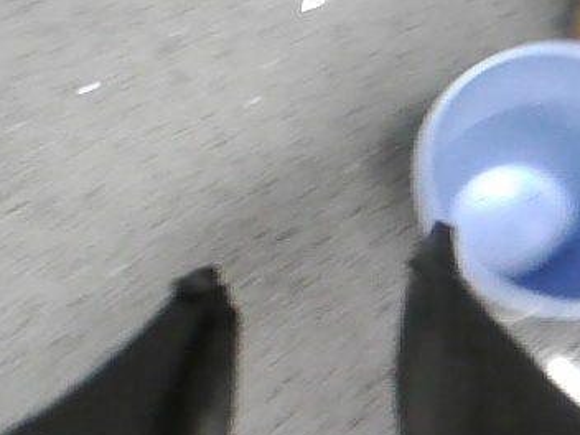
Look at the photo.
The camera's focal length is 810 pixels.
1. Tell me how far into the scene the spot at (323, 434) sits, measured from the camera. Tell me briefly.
In camera coordinates, the spot at (323, 434) has a depth of 31.8 cm.
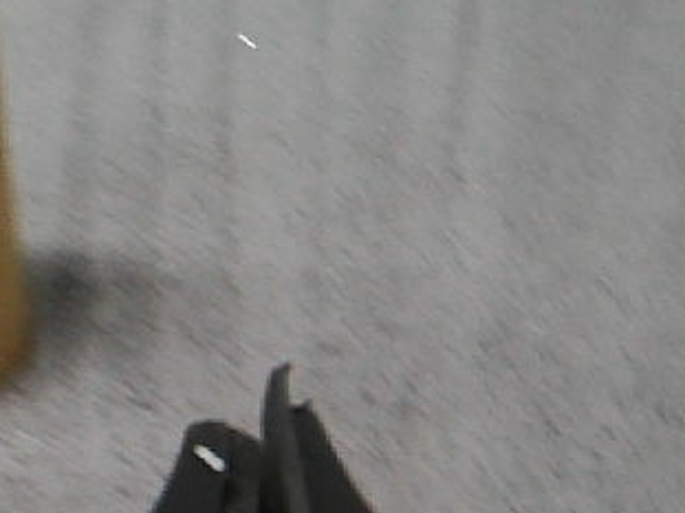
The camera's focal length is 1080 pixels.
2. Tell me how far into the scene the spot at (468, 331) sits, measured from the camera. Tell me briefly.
In camera coordinates, the spot at (468, 331) has a depth of 36.2 cm.
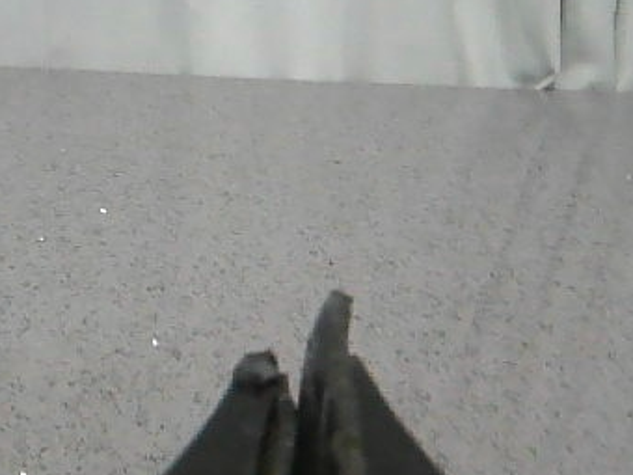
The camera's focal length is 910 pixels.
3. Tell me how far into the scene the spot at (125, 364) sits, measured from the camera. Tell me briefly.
In camera coordinates, the spot at (125, 364) has a depth of 44.0 cm.
